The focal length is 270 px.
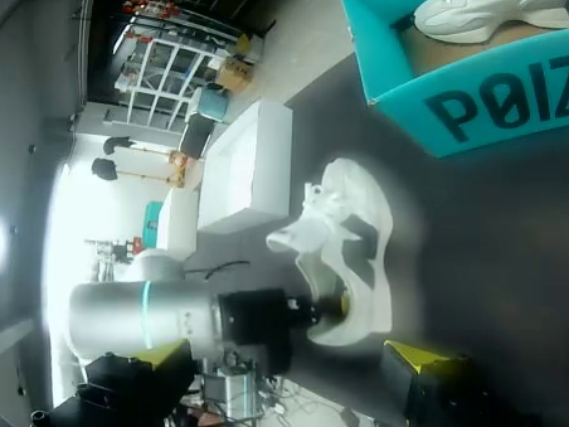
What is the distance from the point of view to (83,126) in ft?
12.67

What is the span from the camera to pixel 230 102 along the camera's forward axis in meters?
3.56

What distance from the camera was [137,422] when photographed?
58 mm

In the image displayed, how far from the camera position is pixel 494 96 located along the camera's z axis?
178 millimetres

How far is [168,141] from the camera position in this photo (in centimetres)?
471.0

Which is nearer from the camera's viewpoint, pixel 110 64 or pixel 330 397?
pixel 330 397

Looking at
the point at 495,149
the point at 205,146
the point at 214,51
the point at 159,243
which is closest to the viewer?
the point at 495,149

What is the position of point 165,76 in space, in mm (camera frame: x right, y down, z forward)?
(-1726, -2071, 3266)

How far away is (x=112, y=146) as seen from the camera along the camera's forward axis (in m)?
4.07

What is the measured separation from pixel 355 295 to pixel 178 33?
134.43 inches

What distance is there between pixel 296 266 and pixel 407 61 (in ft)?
1.50

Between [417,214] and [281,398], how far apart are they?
73.40 inches

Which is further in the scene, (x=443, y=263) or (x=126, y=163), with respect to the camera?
(x=126, y=163)

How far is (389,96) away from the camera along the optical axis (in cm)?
22.4

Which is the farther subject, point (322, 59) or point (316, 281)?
point (322, 59)

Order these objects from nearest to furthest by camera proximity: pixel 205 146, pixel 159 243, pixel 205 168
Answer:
pixel 205 168
pixel 159 243
pixel 205 146

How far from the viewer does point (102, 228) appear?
377.5 cm

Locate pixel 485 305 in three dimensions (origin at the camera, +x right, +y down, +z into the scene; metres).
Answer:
(0.239, 0.100, 0.235)

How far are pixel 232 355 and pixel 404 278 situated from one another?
2194 mm

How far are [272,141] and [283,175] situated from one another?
85 millimetres

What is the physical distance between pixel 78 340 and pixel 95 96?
5.87m

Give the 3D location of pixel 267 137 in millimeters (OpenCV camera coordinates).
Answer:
(-39, -175, 599)

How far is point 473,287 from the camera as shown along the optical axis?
253 mm
